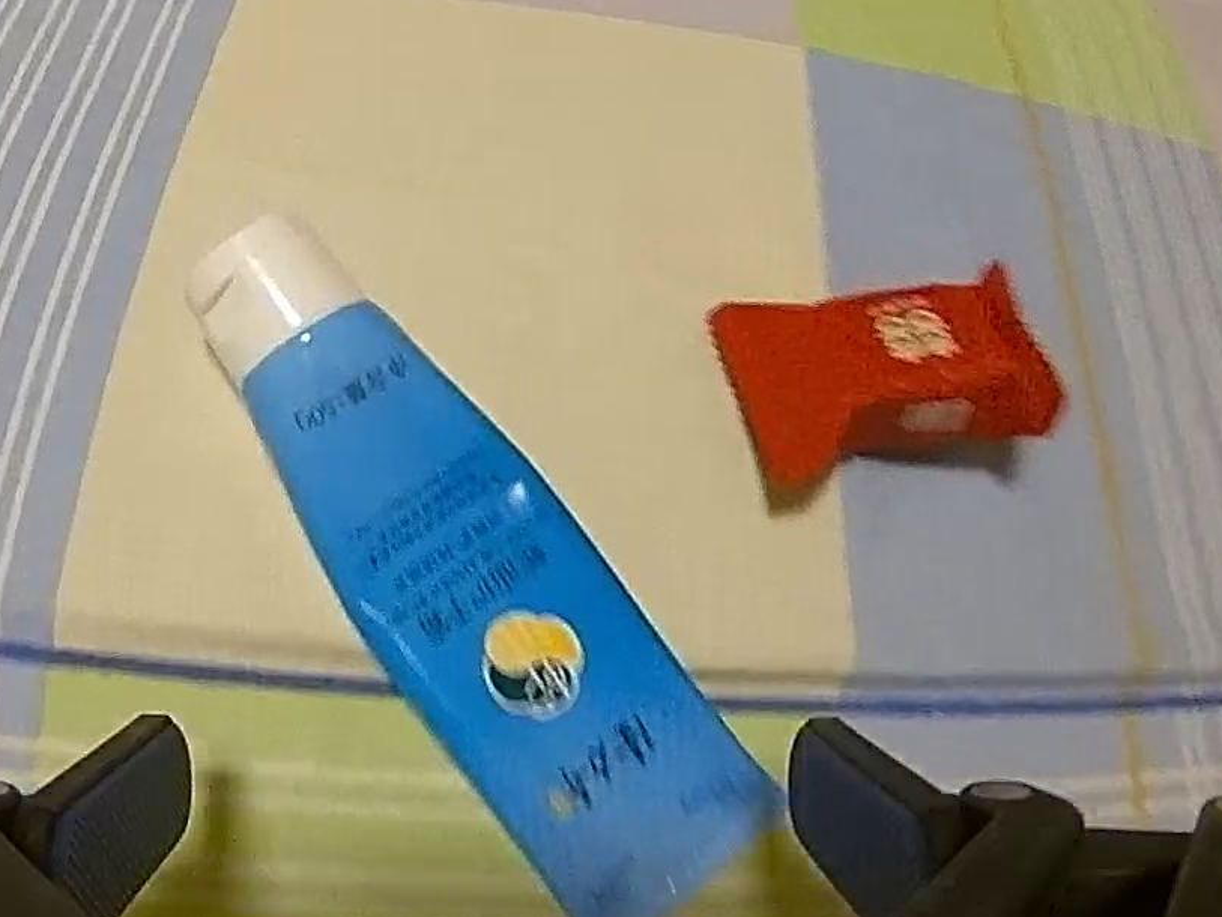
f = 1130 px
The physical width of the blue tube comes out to 4.2 cm.
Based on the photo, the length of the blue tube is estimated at 13.9 cm.
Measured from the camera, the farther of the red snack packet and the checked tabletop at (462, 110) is the checked tabletop.
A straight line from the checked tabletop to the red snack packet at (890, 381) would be 11.2 cm long.
